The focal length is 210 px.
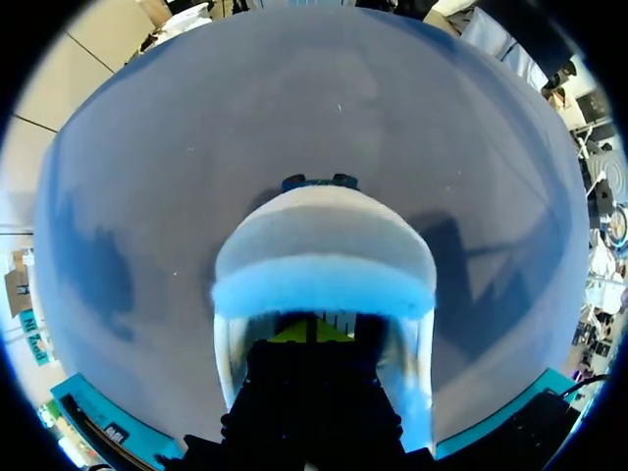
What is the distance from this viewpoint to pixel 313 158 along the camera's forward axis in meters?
0.146

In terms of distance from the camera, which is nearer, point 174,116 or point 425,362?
point 425,362

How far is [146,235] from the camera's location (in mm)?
147

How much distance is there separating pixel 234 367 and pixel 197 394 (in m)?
0.167

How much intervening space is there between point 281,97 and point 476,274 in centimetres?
23.5

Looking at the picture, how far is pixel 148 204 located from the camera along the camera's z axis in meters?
0.147

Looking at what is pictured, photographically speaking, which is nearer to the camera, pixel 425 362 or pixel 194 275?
pixel 425 362

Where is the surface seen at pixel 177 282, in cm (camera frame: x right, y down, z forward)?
(-11.5, 3.6, 14.8)

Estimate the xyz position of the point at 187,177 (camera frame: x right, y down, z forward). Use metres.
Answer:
(-0.105, -0.053, 0.147)

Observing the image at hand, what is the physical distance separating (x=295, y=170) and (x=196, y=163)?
3.39 inches

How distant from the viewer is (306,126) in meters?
0.146

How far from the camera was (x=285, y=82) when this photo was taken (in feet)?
0.477

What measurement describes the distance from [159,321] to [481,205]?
0.325m

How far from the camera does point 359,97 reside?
14.5 centimetres

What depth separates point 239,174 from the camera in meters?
0.146

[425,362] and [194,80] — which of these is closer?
[425,362]

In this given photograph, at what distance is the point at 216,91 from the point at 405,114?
0.177 metres

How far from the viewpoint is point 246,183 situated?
146 mm

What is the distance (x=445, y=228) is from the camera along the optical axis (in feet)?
0.477

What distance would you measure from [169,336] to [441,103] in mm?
352

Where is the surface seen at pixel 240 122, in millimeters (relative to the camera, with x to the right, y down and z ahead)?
(-60, -99, 146)
